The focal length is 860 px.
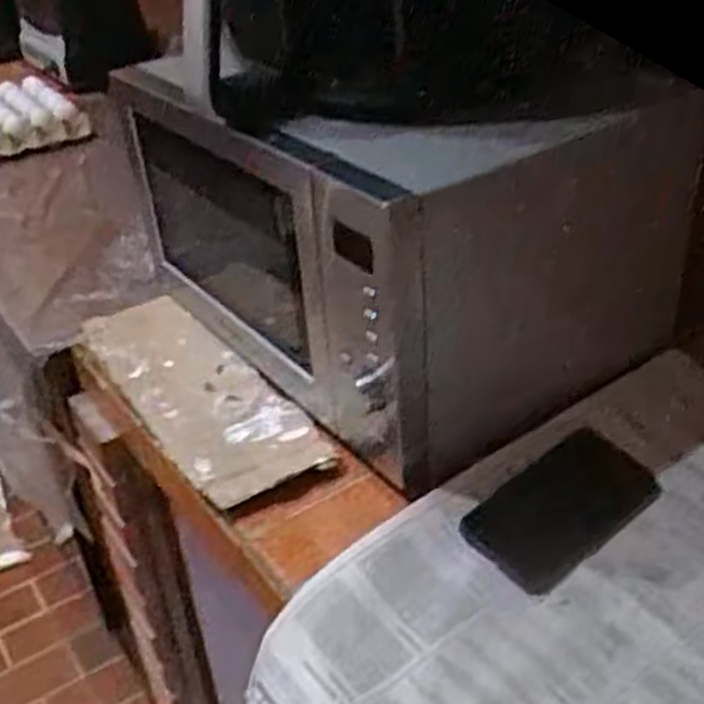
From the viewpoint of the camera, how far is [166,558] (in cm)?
103.2

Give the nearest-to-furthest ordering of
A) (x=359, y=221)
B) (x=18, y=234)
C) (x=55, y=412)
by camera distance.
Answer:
(x=359, y=221), (x=55, y=412), (x=18, y=234)

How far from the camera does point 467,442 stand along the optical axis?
736 mm

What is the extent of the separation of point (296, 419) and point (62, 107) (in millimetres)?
903

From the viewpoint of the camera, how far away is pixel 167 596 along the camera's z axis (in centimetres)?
107.7

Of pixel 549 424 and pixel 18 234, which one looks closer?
pixel 549 424

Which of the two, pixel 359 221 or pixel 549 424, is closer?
pixel 359 221

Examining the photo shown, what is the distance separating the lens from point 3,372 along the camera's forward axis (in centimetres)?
113.6

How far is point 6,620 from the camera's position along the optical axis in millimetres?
1817

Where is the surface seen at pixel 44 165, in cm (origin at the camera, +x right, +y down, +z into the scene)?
(-49.8, -30.3, 139.2)

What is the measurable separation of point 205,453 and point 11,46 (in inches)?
55.67

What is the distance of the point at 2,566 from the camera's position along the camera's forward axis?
1.904 metres

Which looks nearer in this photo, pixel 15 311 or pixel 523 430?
pixel 523 430

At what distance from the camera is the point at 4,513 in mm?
2026

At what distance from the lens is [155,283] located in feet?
3.387

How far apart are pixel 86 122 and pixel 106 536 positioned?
0.705m

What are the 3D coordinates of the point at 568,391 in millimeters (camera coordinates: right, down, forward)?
(192, 35, 774)

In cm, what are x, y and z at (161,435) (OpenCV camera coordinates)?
(-18.3, 8.0, 82.3)

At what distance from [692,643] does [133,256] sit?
0.788 metres

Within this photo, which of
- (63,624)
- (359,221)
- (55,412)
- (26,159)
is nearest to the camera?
(359,221)

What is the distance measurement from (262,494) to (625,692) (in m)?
0.319

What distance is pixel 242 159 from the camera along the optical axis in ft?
2.377

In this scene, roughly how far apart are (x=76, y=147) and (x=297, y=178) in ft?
2.916
